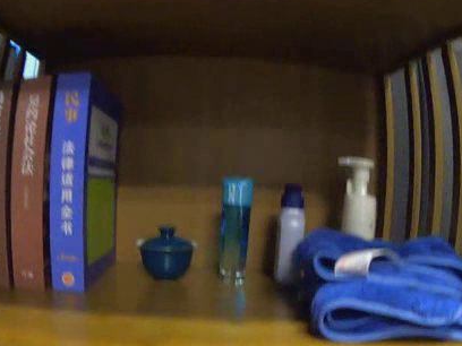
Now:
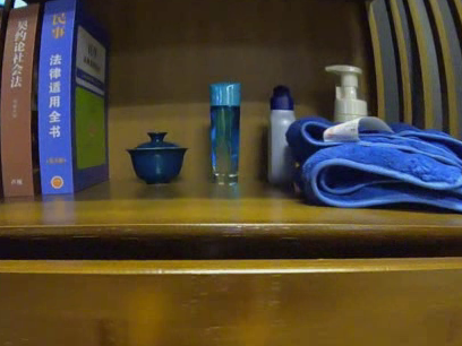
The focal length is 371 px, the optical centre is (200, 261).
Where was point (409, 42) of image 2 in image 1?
[426, 125]
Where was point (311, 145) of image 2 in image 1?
[321, 277]
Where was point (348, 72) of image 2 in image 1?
[361, 166]
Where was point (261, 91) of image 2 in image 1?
[272, 180]
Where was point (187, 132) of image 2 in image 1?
[197, 220]
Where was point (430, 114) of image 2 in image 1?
[440, 206]
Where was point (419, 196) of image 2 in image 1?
[418, 329]
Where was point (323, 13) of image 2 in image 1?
[341, 89]
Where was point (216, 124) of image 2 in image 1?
[227, 221]
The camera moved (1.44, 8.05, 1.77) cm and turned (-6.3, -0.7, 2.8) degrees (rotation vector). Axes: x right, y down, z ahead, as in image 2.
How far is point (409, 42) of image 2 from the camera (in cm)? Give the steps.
Match in image 1: (426, 125)
Lens distortion: too large to triangulate
Depth: about 34.1 cm
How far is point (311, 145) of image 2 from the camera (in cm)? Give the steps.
Match in image 1: (321, 277)
Lens distortion: too large to triangulate
Depth: about 26.8 cm
